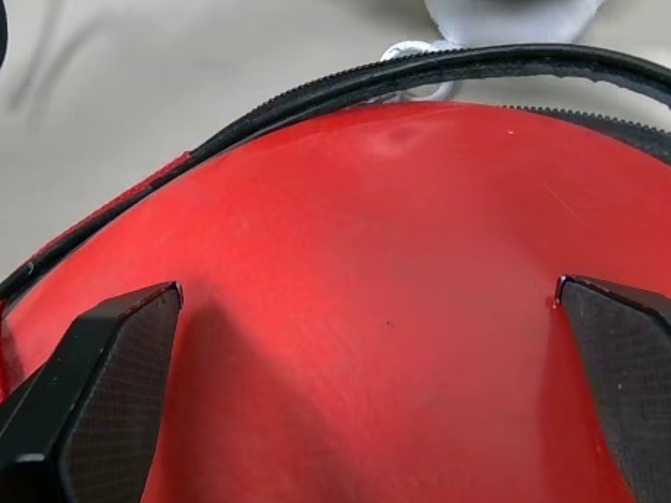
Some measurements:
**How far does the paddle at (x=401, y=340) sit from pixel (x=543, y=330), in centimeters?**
about 2.6 cm

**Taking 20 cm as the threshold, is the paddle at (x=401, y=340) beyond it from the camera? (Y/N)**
N

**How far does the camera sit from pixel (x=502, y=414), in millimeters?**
about 98 mm

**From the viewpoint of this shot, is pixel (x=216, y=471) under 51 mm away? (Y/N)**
N

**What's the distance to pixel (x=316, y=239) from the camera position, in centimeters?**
about 11.4 cm

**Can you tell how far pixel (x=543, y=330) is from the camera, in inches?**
about 4.2 in

